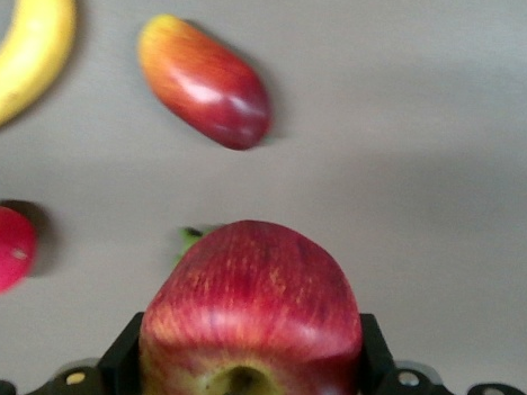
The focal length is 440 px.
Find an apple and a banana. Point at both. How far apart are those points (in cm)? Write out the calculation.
Apple: pixel (249, 339), depth ≈ 11.7 cm
Banana: pixel (26, 62), depth ≈ 33.0 cm
Gap across the image ≈ 22.8 cm
Depth gap = 33.0 - 11.7 = 21.3 cm
Total distance = sqrt(gap across the image^2 + depth gap^2) = sqrt(22.8^2 + 21.3^2) = 31.2 cm
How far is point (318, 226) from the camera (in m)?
0.395
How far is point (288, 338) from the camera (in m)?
0.117
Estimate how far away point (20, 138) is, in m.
0.381
